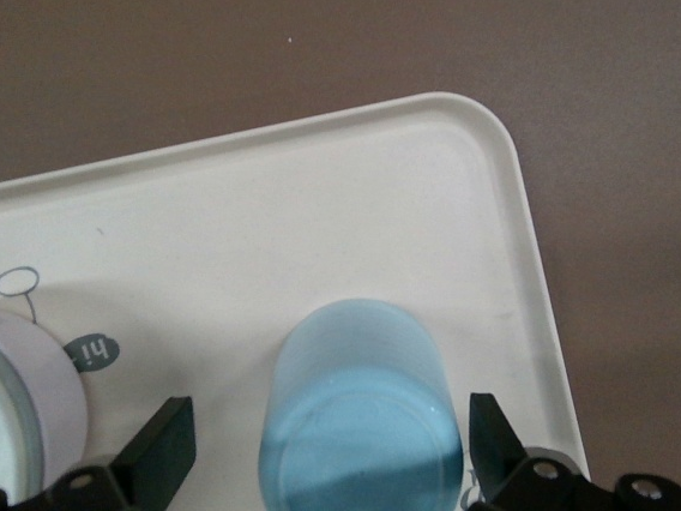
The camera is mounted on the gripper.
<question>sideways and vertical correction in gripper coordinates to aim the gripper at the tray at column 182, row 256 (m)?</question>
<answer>Move 0.069 m left and 0.046 m up.</answer>
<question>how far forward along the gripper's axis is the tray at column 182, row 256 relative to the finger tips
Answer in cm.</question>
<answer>About 4.4 cm along the axis.</answer>
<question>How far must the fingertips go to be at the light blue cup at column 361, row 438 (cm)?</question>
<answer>The gap is 4.8 cm.</answer>
